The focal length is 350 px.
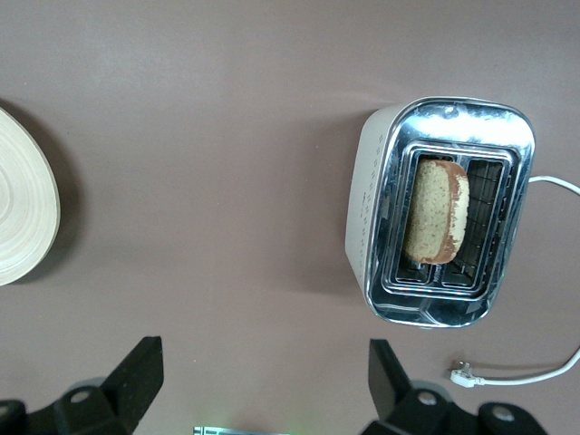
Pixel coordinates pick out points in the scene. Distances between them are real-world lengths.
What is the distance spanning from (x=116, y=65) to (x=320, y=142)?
31.1cm

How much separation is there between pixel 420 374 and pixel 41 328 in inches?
26.12

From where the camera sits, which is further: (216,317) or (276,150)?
(216,317)

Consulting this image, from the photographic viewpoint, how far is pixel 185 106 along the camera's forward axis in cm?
50.8

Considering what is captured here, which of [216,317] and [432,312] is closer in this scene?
[432,312]

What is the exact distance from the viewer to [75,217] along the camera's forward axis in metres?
0.551

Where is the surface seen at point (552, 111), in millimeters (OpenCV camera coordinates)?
(380, -157, 507)

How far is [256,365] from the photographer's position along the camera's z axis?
2.012ft

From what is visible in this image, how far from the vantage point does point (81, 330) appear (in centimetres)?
59.8

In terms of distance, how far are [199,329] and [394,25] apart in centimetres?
55.7

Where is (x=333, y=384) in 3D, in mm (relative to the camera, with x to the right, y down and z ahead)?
(74, 295, 623)

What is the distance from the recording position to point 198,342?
1.975 ft

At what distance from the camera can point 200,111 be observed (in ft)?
1.671

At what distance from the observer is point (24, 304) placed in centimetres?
58.6

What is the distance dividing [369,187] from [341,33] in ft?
0.786

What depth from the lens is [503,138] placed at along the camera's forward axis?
1.124ft

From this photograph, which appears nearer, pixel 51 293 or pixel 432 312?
pixel 432 312
